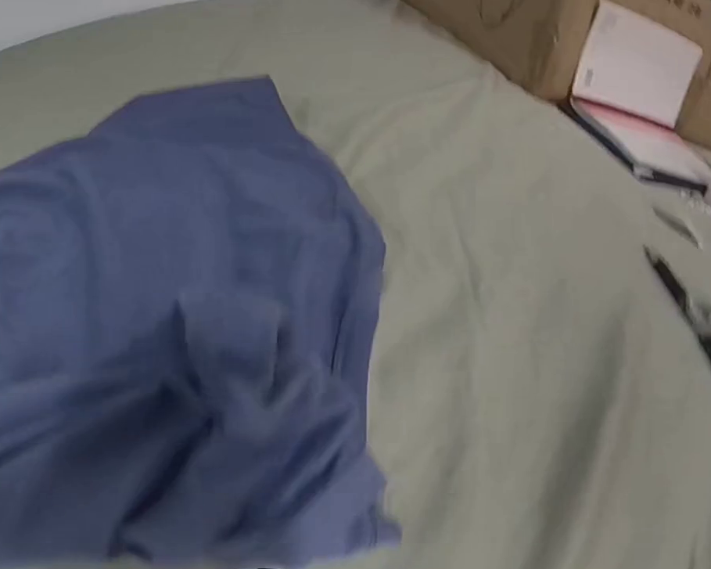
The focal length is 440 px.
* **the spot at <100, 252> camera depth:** 9.7 inches
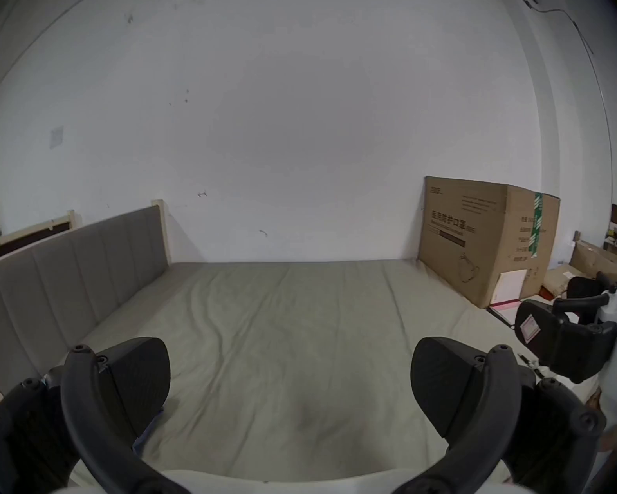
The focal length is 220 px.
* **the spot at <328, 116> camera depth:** 40.1 inches
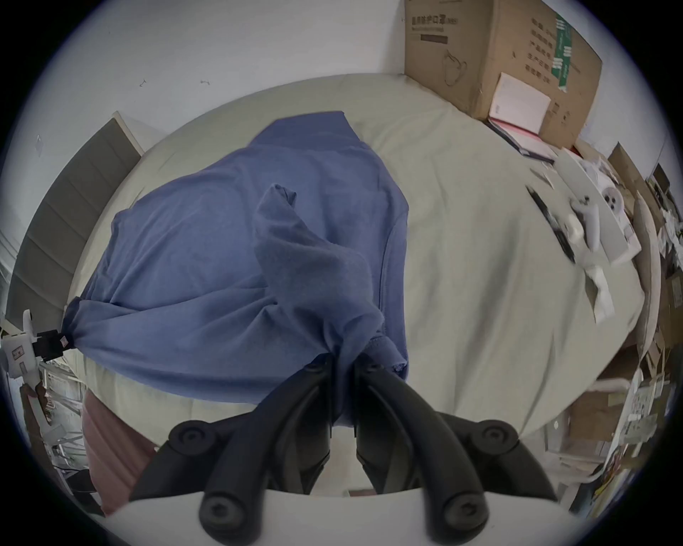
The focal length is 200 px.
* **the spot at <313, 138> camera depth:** 9.7 inches
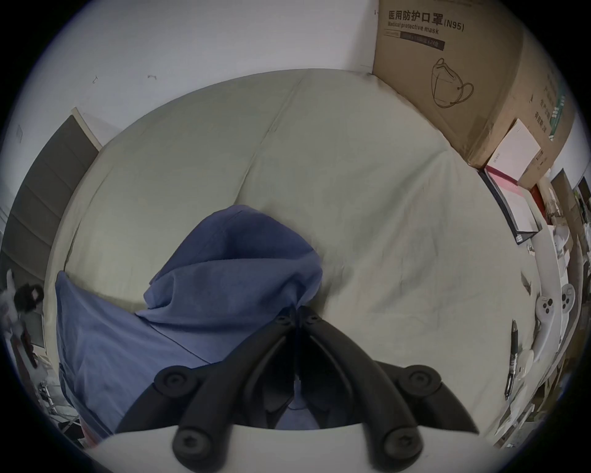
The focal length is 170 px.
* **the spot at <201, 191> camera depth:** 7.5 inches
